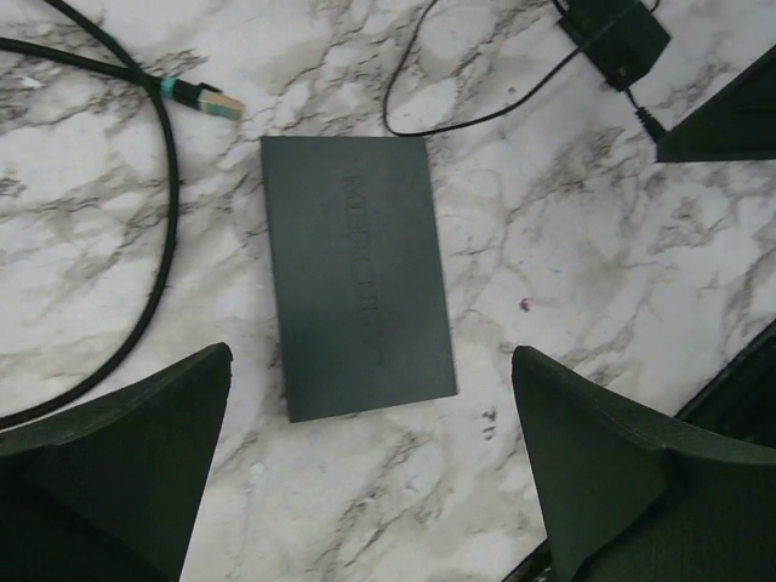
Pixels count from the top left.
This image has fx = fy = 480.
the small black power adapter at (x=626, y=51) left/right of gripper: right
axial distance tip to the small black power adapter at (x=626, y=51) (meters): 0.275
